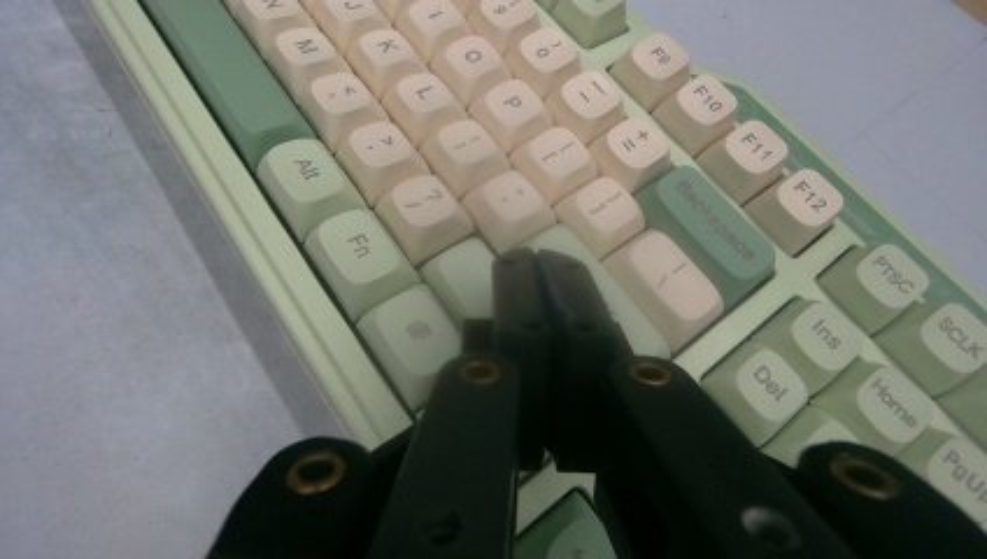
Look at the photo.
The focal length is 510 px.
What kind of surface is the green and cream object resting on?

A flat, pale greyish-blue surface

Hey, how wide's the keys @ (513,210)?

about 0.017 meters

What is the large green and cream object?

A computer keyboard

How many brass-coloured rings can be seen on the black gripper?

There are four brass-coloured rings.

